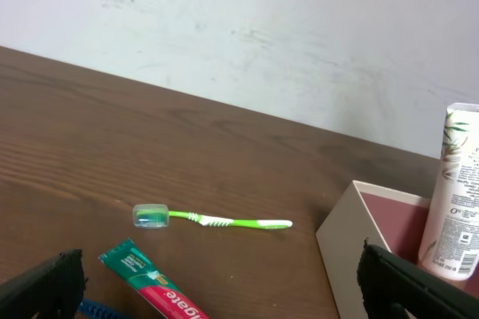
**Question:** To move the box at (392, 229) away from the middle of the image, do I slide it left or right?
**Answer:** right

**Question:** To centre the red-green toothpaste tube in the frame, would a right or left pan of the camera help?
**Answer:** left

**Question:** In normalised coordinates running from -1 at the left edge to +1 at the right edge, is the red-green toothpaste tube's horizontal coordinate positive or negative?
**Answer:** negative

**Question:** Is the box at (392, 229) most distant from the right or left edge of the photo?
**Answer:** left

